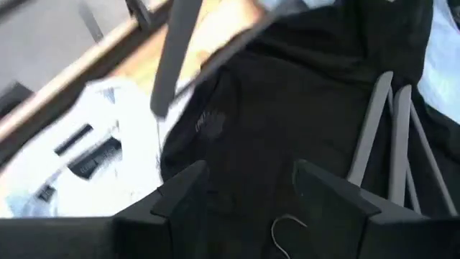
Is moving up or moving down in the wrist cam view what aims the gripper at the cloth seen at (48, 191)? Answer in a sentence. Judging by the wrist camera, the tool tip reaches alignment with the cloth seen at (48, 191) by moving down.
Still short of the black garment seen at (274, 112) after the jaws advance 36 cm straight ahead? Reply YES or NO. NO
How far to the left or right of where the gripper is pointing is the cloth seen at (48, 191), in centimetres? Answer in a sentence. The off-center distance of the cloth seen at (48, 191) from the gripper centerline is 22.1 cm to the left.
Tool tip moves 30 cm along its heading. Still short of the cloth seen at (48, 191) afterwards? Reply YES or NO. NO
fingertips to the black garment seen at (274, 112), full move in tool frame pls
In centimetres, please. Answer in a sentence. In the gripper frame, the offset from the fingertips to the black garment seen at (274, 112) is 5.2 cm to the right, 3.6 cm down and 24.4 cm forward.
